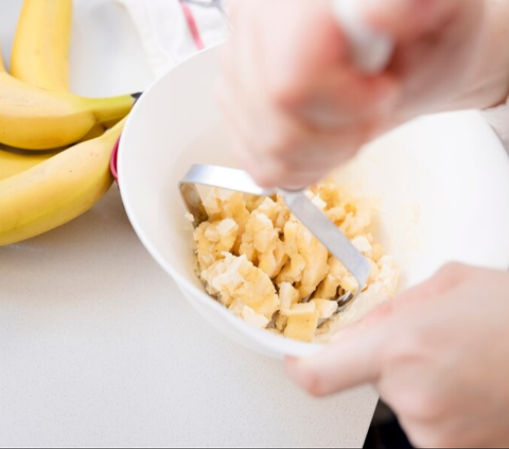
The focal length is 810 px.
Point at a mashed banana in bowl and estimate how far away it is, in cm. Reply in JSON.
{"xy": [288, 263], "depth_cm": 48.1}
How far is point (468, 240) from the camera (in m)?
0.44
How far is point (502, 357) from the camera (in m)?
0.35
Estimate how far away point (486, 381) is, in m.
0.35
